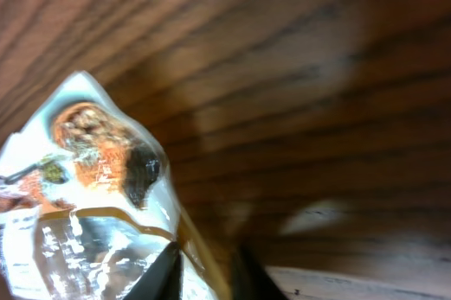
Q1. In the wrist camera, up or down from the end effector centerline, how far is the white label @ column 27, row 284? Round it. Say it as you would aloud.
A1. five centimetres down

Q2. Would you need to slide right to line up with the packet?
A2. no

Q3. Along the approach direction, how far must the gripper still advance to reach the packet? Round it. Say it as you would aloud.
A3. two centimetres

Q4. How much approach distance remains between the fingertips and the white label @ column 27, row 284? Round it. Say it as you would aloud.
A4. three centimetres

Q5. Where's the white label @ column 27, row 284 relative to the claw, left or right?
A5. left

